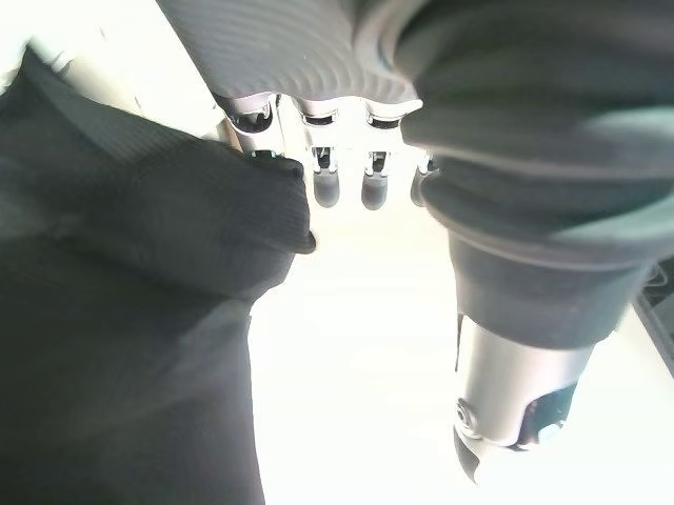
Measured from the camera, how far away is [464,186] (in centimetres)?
6.4

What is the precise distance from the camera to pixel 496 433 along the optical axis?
7.5 cm

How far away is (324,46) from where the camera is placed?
2.58 inches

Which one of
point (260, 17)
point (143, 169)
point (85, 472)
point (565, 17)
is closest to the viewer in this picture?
point (565, 17)

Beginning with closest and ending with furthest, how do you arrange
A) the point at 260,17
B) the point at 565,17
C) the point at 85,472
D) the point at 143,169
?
the point at 565,17 → the point at 260,17 → the point at 85,472 → the point at 143,169

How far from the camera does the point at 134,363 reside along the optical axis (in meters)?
0.10

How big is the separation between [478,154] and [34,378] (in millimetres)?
121

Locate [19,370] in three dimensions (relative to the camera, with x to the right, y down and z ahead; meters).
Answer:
(-0.088, 0.025, 0.086)

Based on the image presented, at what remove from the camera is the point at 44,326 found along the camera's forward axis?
0.304 ft

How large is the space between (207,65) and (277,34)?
0.069ft

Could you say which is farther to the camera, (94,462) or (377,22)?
(94,462)

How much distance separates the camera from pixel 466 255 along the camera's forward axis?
70mm

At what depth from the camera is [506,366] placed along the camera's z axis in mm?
70

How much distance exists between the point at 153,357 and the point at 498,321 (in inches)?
3.71

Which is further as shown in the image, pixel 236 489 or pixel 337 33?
pixel 236 489

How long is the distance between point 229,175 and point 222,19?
0.183 ft

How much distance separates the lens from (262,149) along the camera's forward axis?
115 millimetres

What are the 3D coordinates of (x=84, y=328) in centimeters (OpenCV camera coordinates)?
(-7.6, 1.5, 9.4)

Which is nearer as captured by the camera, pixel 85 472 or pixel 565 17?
pixel 565 17

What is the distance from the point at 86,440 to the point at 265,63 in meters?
0.11

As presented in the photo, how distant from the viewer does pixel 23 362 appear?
0.287ft

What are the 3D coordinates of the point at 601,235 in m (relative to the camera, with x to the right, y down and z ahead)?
(0.042, -0.007, 0.055)
